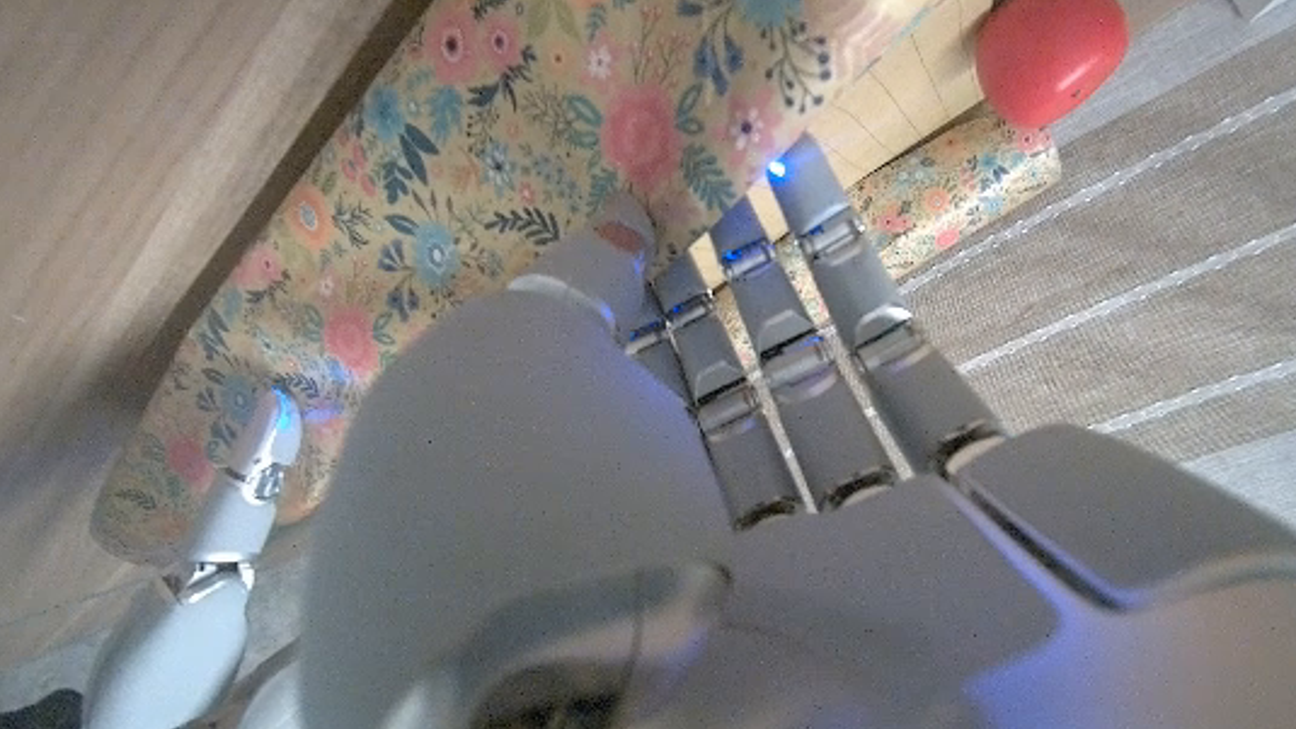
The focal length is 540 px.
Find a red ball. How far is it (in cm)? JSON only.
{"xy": [1057, 30], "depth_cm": 31.8}
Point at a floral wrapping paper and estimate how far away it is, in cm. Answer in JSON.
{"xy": [621, 59], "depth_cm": 12.0}
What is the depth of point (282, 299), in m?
0.191
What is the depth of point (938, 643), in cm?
5.7
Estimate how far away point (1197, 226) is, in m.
0.530
